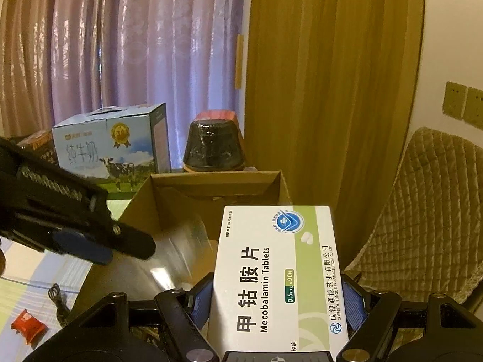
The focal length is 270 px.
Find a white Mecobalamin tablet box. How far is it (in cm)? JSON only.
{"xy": [277, 284], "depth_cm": 12.6}
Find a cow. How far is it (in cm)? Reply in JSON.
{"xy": [117, 170], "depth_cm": 52.5}
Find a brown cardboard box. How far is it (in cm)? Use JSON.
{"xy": [206, 193], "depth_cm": 41.5}
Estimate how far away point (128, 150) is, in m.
0.505
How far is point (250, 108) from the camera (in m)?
0.664
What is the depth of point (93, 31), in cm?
96.6
